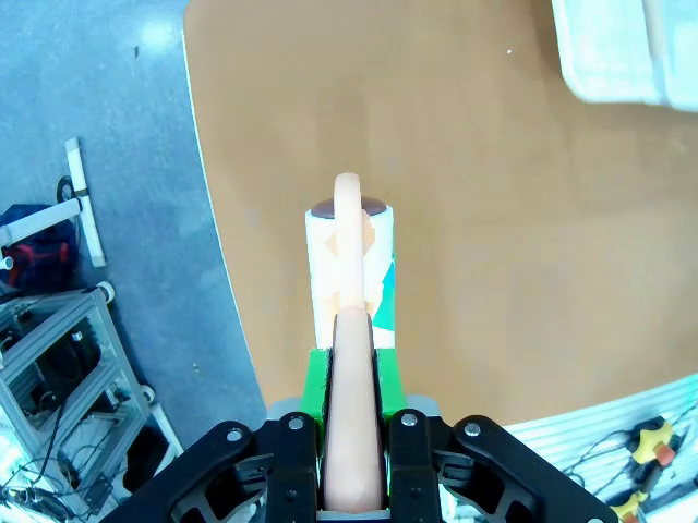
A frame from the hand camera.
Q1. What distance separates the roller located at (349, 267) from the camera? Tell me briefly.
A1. Looks like 0.156 m.

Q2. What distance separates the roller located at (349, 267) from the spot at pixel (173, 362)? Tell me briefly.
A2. Roughly 1.592 m.

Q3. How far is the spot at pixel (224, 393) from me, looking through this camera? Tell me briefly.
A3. Looks like 1.552 m.

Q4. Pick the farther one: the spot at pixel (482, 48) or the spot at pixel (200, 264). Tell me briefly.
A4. The spot at pixel (200, 264) is deeper.

